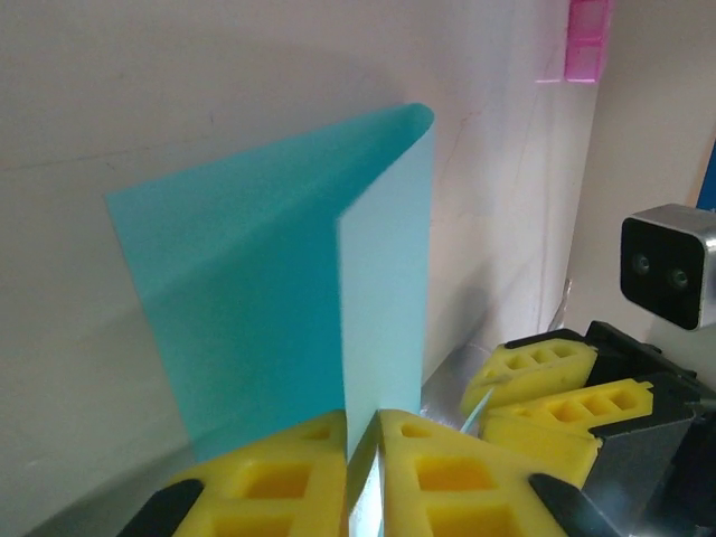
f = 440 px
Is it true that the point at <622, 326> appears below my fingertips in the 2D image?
No
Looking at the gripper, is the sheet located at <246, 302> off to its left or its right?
Left
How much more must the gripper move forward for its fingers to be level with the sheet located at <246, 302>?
~0.5 in
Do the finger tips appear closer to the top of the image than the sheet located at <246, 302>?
No
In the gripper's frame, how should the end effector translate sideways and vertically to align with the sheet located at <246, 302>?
Left 1.0 in; up 0.9 in
